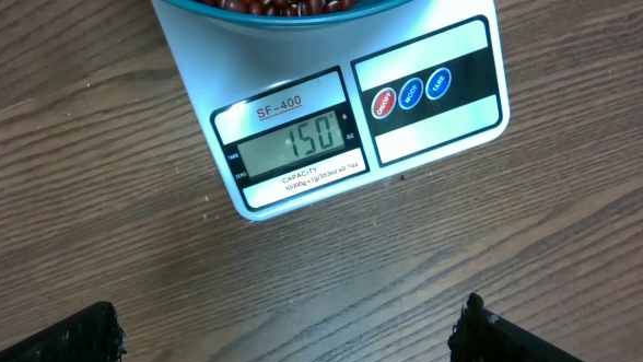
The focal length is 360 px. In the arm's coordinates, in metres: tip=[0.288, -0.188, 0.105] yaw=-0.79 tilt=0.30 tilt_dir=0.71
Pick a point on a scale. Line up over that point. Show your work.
Scale: at (335, 104)
Spot straight below the gripper: (289, 224)
Offset right in the picture ≈ 0.021 m
Offset up in the picture ≈ 0.067 m
Picture right, in the arm's axes = (cos(yaw), sin(yaw)) = (cos(-0.79), sin(-0.79)) = (0.704, -0.710)
Picture up, in the arm's axes = (-sin(yaw), cos(yaw)) = (0.710, 0.704)
Move = offset right · picture right + offset up · picture up = 0.021 · (0.704, -0.710) + 0.067 · (0.710, 0.704) = (0.062, 0.032) m
Target = tip + move = (0.288, -0.188) + (0.062, 0.032) = (0.350, -0.156) m
Distance to move = √(0.062² + 0.032²) = 0.070 m
Lined up before moving (within 0.02 m)? 0.070 ≥ 0.02, so no
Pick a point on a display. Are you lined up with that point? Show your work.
Display: at (308, 138)
Spot straight below the gripper: (289, 224)
Offset right in the picture ≈ 0.009 m
Offset up in the picture ≈ 0.050 m
Picture right, in the arm's axes = (cos(yaw), sin(yaw)) = (cos(-0.79), sin(-0.79)) = (0.704, -0.710)
Picture up, in the arm's axes = (-sin(yaw), cos(yaw)) = (0.710, 0.704)
Move = offset right · picture right + offset up · picture up = 0.009 · (0.704, -0.710) + 0.050 · (0.710, 0.704) = (0.042, 0.029) m
Target = tip + move = (0.288, -0.188) + (0.042, 0.029) = (0.330, -0.159) m
Distance to move = √(0.042² + 0.029²) = 0.051 m
Lined up (within 0.02 m)? 0.051 ≥ 0.02, so no
